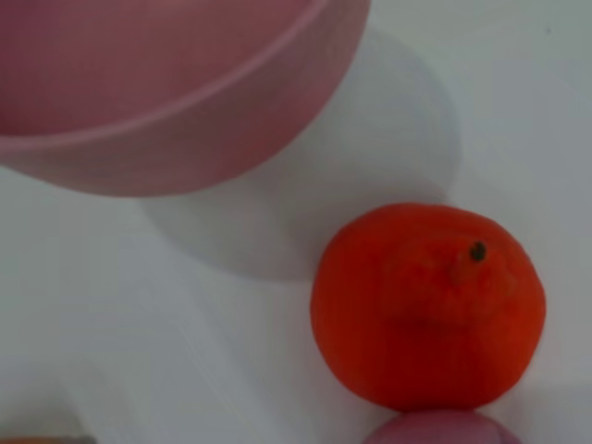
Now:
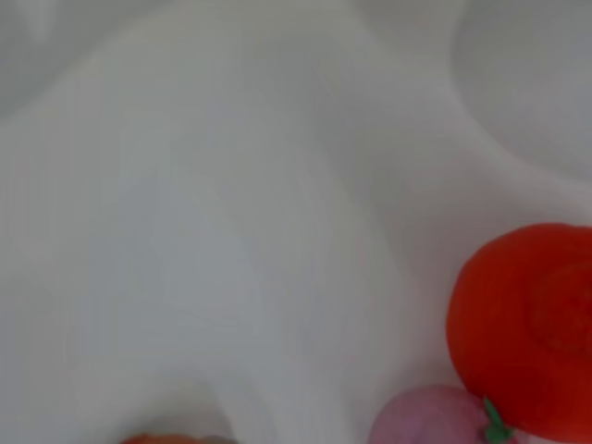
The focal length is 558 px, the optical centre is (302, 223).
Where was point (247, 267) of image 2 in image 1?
[102, 261]
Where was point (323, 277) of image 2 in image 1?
[184, 266]
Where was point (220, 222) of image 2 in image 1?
[72, 214]
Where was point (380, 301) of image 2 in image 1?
[244, 287]
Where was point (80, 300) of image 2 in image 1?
out of view
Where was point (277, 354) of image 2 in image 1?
[135, 351]
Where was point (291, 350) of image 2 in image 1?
[150, 345]
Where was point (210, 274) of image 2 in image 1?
[61, 270]
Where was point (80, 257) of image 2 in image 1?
out of view
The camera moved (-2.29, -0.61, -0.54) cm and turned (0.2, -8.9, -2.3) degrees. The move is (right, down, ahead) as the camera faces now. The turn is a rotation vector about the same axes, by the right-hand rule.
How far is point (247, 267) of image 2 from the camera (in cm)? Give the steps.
In image 1: (102, 261)
Lens distortion: small
Without the rotation = (102, 261) rotated by (-0.2, 8.9, 2.3) degrees = (194, 255)
Shift in x = 194 − 247 = -53 px
Pixels from centre = 194 − 302 = -108 px
Depth = (focal length × move right − pixels from centre × move ahead) ÷ shift = (558 × (-2.29) − (-108) × (-0.54)) ÷ (-53) = (-1277.82 − 58.32) ÷ (-53) = -1336.14 ÷ (-53) = 25.2 cm
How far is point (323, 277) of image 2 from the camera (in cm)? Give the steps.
In image 1: (184, 266)
Lens distortion: small
Without the rotation = (184, 266) rotated by (-0.2, 8.9, 2.3) degrees = (271, 264)
Shift in x = 271 − 323 = -52 px
Pixels from centre = 271 − 302 = -31 px
Depth = (focal length × move right − pixels from centre × move ahead) ÷ shift = (558 × (-2.29) − (-31) × (-0.54)) ÷ (-52) = (-1277.82 − 16.74) ÷ (-52) = -1294.56 ÷ (-52) = 24.9 cm
